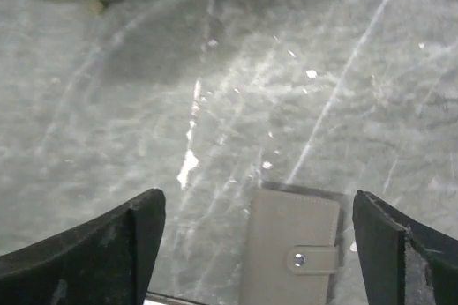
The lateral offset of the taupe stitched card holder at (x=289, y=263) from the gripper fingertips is 20 mm to the right.
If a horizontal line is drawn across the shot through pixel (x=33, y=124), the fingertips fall below it.
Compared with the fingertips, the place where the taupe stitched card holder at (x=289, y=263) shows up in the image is lower.
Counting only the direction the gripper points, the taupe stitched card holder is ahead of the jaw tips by 53 mm.
